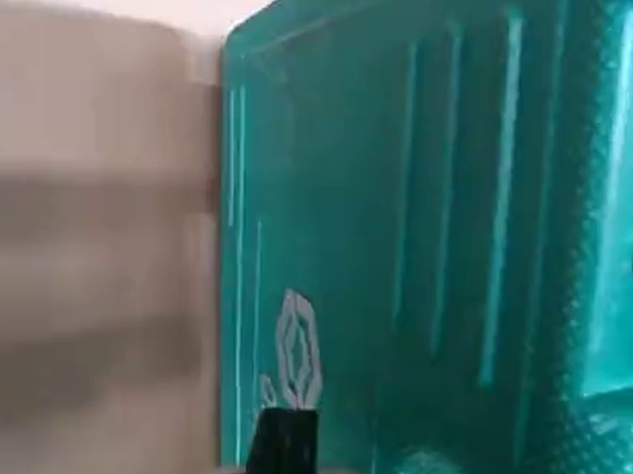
straight-line distance the spot at pixel <595, 197> to the spot at pixel <367, 345> (inches) = 3.1
distance between the spot at pixel <82, 121> and the spot at pixel <558, 112> (inches) = 8.8
the spot at pixel <139, 457> distance from lens (inches) = 12.3
the spot at pixel <558, 112> z distance from camera (inches) = 3.8
distance from camera to the spot at pixel <367, 345> (inches) = 6.2
